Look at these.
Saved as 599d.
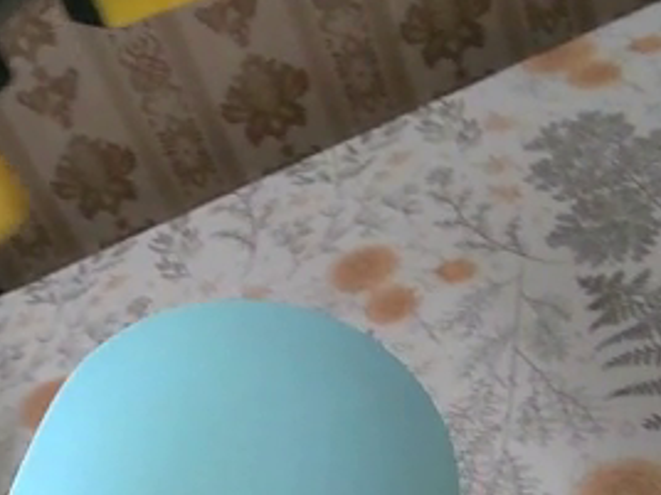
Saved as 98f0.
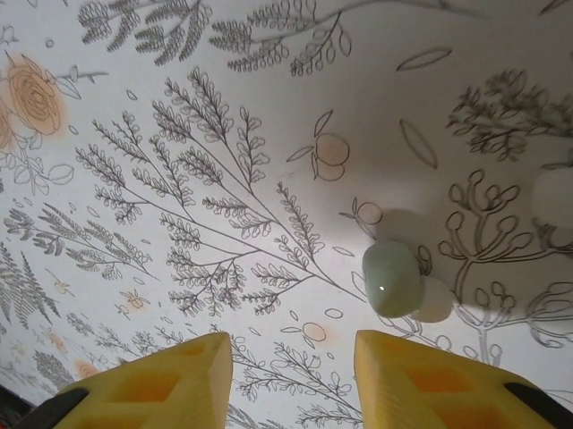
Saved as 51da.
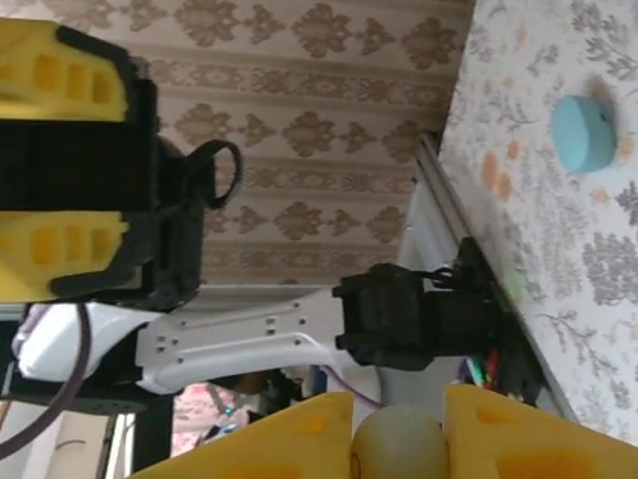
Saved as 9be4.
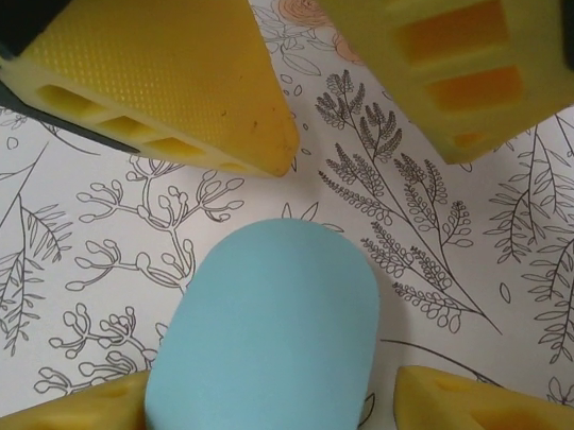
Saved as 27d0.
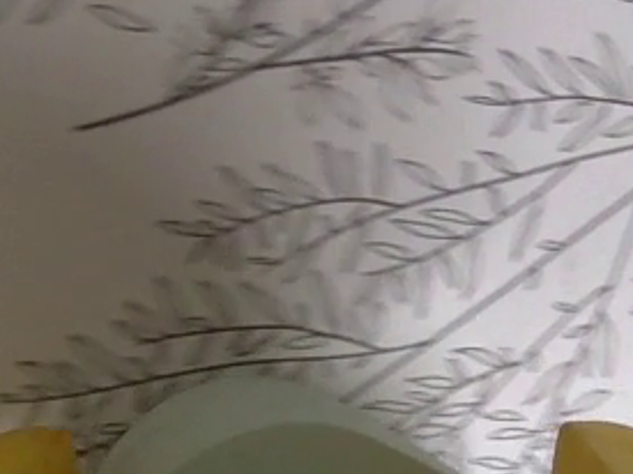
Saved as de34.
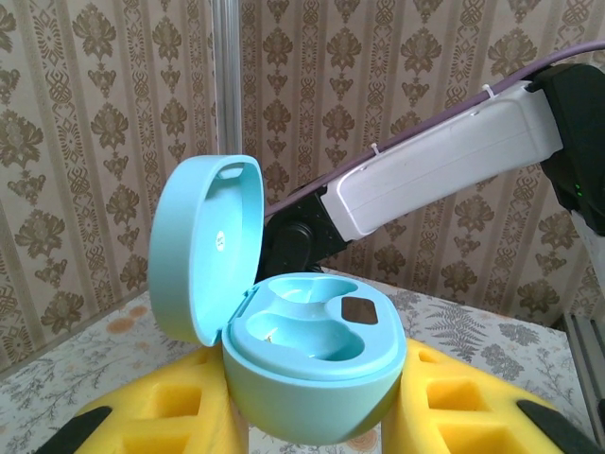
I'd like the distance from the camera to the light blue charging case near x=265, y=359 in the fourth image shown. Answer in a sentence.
The distance between the camera and the light blue charging case near x=265, y=359 in the fourth image shown comes out to 76 mm.

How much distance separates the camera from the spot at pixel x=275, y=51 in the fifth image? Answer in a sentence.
The camera is separated from the spot at pixel x=275, y=51 in the fifth image by 112 mm.

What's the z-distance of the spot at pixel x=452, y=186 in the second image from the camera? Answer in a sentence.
Seen from the camera, the spot at pixel x=452, y=186 in the second image lies at a depth of 84 mm.

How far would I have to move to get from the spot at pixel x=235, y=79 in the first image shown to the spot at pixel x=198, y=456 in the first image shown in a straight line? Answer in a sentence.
From the spot at pixel x=235, y=79 in the first image shown to the spot at pixel x=198, y=456 in the first image shown it is 659 mm.

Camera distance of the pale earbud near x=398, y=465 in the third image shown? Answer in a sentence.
Measured from the camera, the pale earbud near x=398, y=465 in the third image shown is 85 mm away.

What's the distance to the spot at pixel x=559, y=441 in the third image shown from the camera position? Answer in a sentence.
The image puts the spot at pixel x=559, y=441 in the third image shown at a depth of 71 mm.

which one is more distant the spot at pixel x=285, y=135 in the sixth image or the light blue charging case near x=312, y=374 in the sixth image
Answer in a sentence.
Depth comparison of the spot at pixel x=285, y=135 in the sixth image and the light blue charging case near x=312, y=374 in the sixth image: the farther is the spot at pixel x=285, y=135 in the sixth image.

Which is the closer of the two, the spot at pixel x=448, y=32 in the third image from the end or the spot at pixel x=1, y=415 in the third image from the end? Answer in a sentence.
Comparing the spot at pixel x=448, y=32 in the third image from the end with the spot at pixel x=1, y=415 in the third image from the end, the nearer to the camera is the spot at pixel x=448, y=32 in the third image from the end.

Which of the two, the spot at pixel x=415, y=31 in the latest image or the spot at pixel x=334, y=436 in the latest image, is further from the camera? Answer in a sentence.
Checking the spot at pixel x=415, y=31 in the latest image against the spot at pixel x=334, y=436 in the latest image, the farther from the camera turns out to be the spot at pixel x=415, y=31 in the latest image.

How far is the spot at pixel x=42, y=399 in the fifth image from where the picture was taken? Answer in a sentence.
The depth at the spot at pixel x=42, y=399 in the fifth image is 109 mm.

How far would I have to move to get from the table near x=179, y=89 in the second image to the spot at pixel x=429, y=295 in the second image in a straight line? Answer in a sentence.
Measured point to point, the table near x=179, y=89 in the second image and the spot at pixel x=429, y=295 in the second image are 94 mm apart.

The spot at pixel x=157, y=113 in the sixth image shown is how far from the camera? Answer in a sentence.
The spot at pixel x=157, y=113 in the sixth image shown has a depth from the camera of 669 mm.

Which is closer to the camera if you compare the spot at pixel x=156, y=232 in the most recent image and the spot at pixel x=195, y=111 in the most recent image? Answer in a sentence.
Of the spot at pixel x=156, y=232 in the most recent image and the spot at pixel x=195, y=111 in the most recent image, the lower depth value goes to the spot at pixel x=156, y=232 in the most recent image.

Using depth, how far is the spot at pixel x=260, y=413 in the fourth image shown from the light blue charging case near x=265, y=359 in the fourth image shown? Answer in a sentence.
Going straight from the spot at pixel x=260, y=413 in the fourth image shown to the light blue charging case near x=265, y=359 in the fourth image shown covers 9 mm.

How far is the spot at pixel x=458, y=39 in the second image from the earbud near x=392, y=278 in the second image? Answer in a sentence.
The direct distance between the spot at pixel x=458, y=39 in the second image and the earbud near x=392, y=278 in the second image works out to 56 mm.

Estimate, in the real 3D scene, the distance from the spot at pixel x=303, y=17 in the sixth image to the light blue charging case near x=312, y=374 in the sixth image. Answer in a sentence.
In the real scene, the spot at pixel x=303, y=17 in the sixth image and the light blue charging case near x=312, y=374 in the sixth image are separated by 756 mm, point to point.

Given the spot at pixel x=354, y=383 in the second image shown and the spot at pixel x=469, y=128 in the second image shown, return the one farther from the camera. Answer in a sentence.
Of the two, the spot at pixel x=354, y=383 in the second image shown and the spot at pixel x=469, y=128 in the second image shown, the farther is the spot at pixel x=354, y=383 in the second image shown.

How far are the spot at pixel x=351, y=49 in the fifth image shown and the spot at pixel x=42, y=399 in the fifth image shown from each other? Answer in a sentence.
The straight-line distance between the spot at pixel x=351, y=49 in the fifth image shown and the spot at pixel x=42, y=399 in the fifth image shown is 58 mm.

